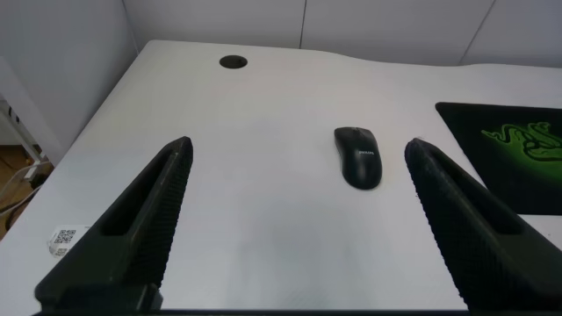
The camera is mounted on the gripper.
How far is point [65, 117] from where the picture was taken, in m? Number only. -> 0.397
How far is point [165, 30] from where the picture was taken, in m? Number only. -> 0.665
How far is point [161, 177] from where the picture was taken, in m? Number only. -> 0.092
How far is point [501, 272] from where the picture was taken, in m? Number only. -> 0.069
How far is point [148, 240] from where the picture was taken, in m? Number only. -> 0.078
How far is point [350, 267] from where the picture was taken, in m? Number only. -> 0.306
